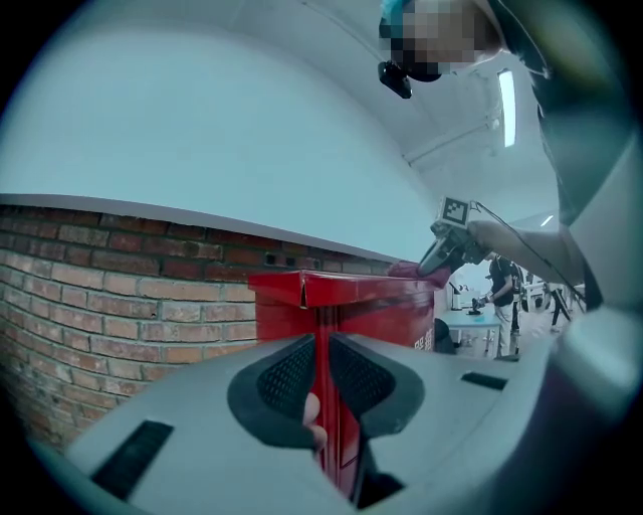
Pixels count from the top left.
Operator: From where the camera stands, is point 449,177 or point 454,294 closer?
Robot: point 449,177
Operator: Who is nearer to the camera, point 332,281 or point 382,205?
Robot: point 332,281
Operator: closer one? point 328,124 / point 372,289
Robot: point 372,289
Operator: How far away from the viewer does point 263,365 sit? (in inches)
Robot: 2.4
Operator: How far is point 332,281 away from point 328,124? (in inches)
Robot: 37.1
